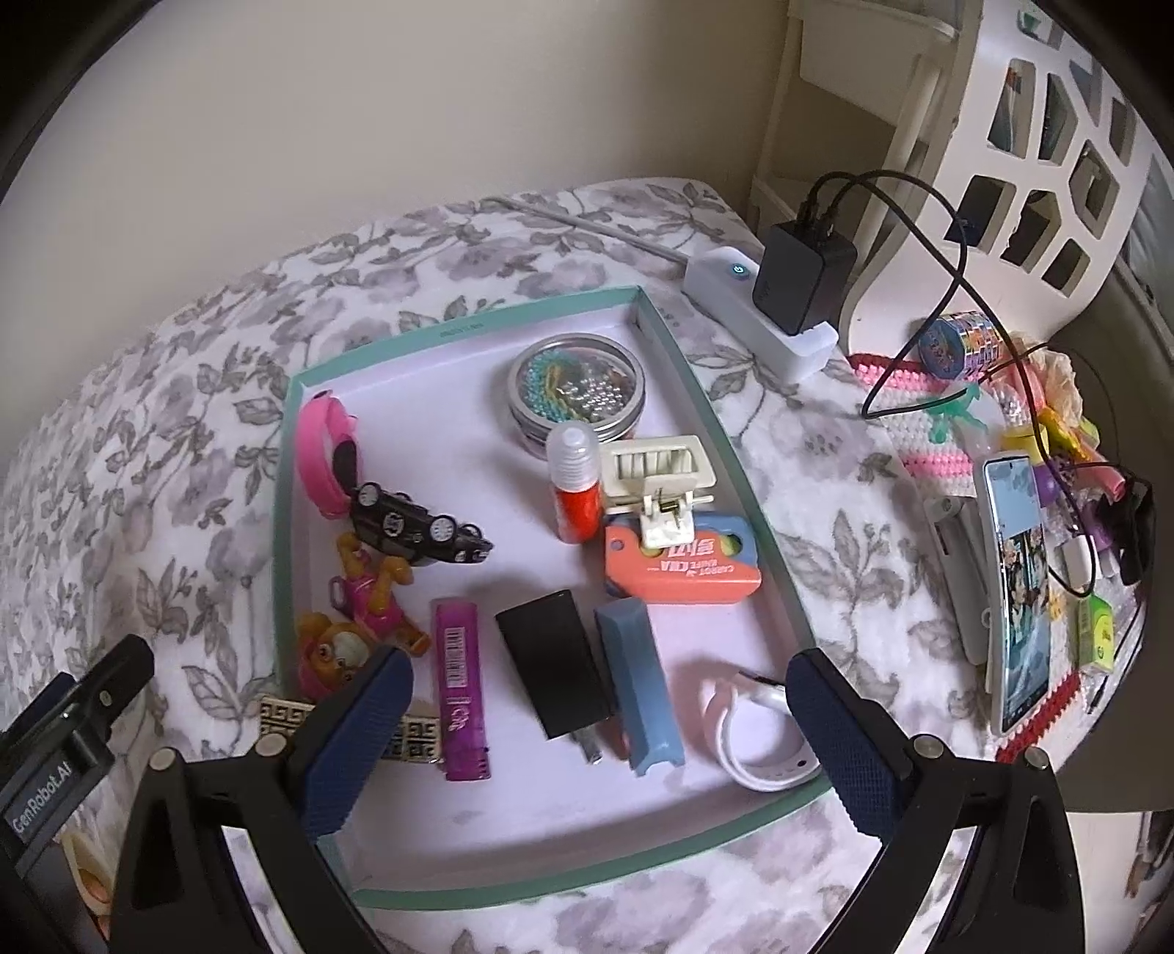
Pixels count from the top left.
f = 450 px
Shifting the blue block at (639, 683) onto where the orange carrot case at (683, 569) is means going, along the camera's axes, 22 millimetres to the right, 36 millimetres up and 39 millimetres forward.
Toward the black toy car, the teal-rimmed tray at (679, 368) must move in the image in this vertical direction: down.
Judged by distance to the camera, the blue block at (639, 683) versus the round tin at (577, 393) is closer.
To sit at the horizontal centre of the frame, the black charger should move left.
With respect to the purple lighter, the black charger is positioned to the right in the frame.
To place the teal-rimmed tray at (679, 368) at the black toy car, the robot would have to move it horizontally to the left in the image.
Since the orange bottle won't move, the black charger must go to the left in the image to meet it.
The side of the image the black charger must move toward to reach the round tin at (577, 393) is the left.
